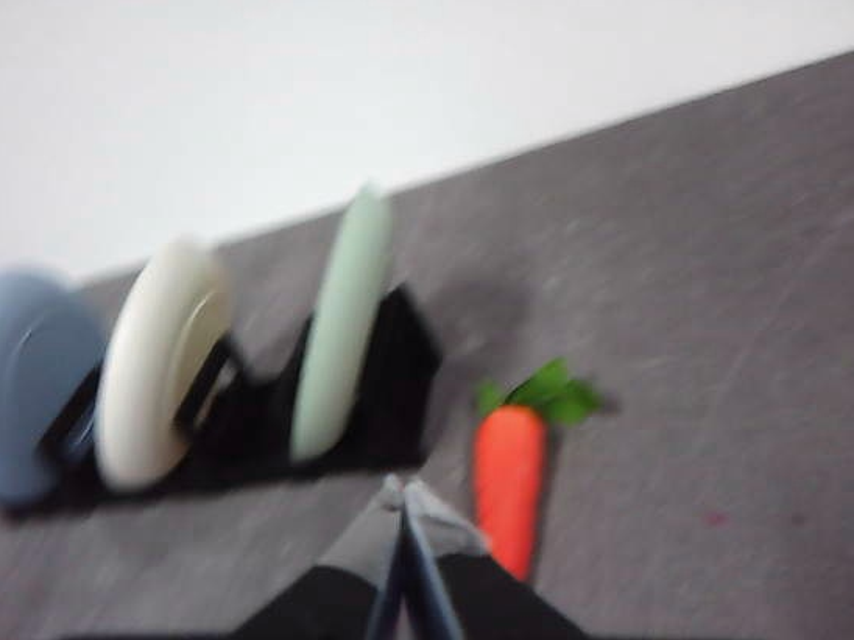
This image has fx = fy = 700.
To measure how far the carrot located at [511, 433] is from the gripper, holding the tape's zero end at the carrot, which way would the tape run as seen from the camera, left or right?
A) right B) left
-> B) left
With the camera's rightward direction counted as positive, is the sideways correction the gripper needs to line up with the carrot negative or positive?
A) negative B) positive
-> B) positive
Which side should I shove the plate located at [172, 320] from, right or left, so it slides out of the frame across the more distant side edge?
A) right B) left
-> B) left
Of right or left, which half of the picture lacks the plate located at [172, 320]?
A) left B) right
-> B) right
